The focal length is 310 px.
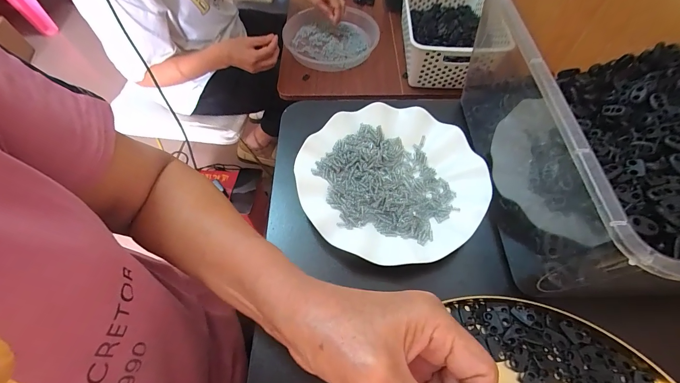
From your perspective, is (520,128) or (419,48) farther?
(419,48)

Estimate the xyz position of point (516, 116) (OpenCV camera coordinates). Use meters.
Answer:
(0.196, -0.083, 0.345)

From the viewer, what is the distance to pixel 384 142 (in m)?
0.344

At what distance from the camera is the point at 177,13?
27.42 inches

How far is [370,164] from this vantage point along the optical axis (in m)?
0.320

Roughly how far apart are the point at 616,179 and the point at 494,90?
0.516 feet

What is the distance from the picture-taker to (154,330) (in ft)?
0.699

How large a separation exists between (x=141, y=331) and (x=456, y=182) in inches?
11.51

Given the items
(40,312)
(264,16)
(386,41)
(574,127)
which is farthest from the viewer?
(264,16)

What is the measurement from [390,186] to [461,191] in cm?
7.2

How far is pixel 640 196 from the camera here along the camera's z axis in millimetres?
256

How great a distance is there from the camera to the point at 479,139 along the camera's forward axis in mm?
351

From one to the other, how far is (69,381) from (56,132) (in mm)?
141

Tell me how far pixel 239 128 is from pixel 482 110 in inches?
28.94

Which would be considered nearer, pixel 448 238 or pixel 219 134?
pixel 448 238

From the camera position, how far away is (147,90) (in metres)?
0.905

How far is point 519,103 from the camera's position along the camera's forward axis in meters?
0.350

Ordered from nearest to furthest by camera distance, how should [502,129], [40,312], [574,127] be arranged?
[40,312] → [574,127] → [502,129]

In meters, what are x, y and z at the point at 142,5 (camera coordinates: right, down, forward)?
(-0.389, -0.365, 0.612)

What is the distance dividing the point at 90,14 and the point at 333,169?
663 mm

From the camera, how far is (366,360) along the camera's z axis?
0.504 ft

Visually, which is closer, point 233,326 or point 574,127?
point 574,127

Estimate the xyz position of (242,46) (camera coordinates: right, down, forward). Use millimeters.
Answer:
(-211, -314, 673)
